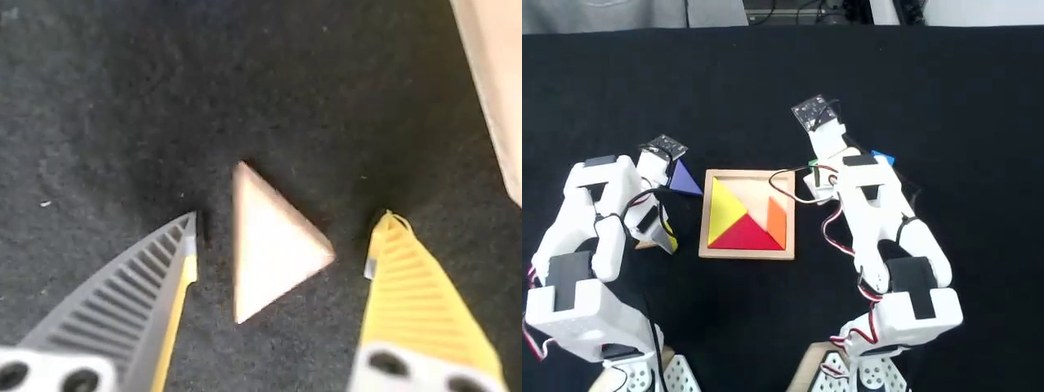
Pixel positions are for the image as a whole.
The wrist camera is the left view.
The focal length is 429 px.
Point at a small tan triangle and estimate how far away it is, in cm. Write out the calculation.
Pixel: (273, 255)
Endpoints: (232, 242), (330, 242)
Span in the image = 330 - 232 = 98 px
Physical span ≈ 2.6 cm
Depth = focal length * physical span / span in the image = 429 * 2.6 / 98 = 11.4 cm
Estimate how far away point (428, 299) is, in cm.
8.8
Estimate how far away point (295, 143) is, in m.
0.10
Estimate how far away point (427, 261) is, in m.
0.10
